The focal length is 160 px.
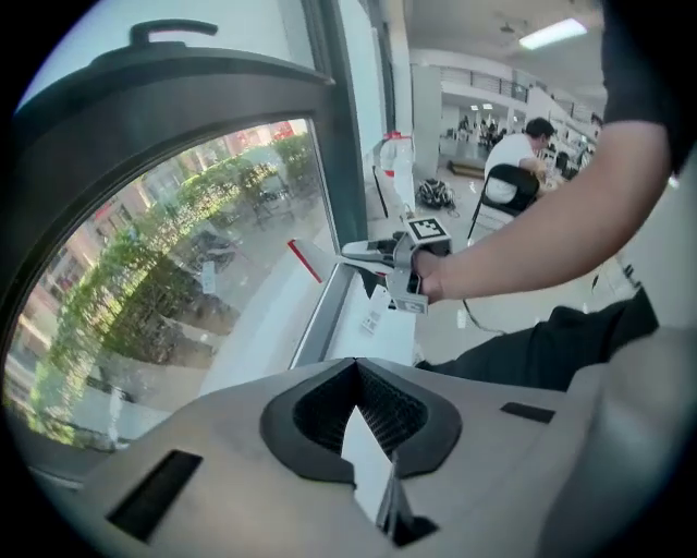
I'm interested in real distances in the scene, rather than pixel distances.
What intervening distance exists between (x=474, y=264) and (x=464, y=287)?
3.6 centimetres

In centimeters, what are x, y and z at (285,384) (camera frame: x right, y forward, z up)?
(-3.3, 7.0, -5.3)

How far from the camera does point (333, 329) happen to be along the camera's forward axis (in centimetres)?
59.3

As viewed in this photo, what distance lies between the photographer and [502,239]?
0.161 m

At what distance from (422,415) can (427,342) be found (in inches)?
39.55

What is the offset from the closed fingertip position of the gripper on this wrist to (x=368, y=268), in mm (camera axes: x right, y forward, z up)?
(22, 198, 71)

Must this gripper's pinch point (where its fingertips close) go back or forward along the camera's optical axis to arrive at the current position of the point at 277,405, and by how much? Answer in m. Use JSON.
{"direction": "back", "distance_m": 0.057}

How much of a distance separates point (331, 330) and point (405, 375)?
528mm

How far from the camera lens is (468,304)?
1018mm

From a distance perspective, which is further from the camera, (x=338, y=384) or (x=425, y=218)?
(x=425, y=218)

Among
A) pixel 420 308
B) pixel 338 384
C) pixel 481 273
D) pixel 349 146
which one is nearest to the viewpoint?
pixel 338 384

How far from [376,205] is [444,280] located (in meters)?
0.537

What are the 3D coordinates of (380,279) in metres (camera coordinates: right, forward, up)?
(0.051, 0.294, -0.003)

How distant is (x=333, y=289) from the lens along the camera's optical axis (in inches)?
26.41

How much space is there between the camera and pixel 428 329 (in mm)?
948

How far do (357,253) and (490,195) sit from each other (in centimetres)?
163.6

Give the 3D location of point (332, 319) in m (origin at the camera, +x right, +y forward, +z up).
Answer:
(-0.072, 0.584, -0.153)

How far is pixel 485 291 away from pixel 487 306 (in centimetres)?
113.0

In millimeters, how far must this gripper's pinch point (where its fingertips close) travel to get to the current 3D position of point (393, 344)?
485

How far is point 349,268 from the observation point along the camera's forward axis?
741 millimetres

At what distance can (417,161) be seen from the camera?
2.410 metres

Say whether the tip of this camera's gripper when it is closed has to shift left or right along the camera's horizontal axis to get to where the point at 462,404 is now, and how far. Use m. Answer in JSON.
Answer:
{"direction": "right", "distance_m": 0.036}

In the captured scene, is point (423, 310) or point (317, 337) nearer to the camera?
point (423, 310)

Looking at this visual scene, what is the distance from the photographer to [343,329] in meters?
0.597

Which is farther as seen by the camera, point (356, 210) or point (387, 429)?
point (356, 210)

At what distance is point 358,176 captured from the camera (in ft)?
1.599

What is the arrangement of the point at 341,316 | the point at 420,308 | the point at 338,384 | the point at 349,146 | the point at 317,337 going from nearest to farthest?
the point at 338,384, the point at 420,308, the point at 349,146, the point at 317,337, the point at 341,316
